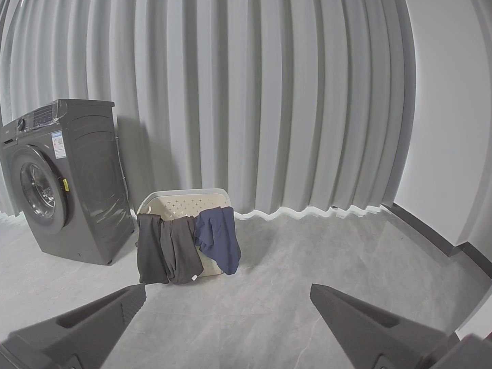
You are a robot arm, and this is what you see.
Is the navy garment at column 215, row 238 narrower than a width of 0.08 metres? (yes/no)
no
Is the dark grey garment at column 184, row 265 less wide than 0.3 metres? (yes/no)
yes
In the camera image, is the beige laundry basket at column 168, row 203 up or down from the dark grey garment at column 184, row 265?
up
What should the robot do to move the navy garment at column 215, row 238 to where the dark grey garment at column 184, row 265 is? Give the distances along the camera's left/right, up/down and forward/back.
left 0.124 metres; down 0.116 metres; forward 0.021 metres
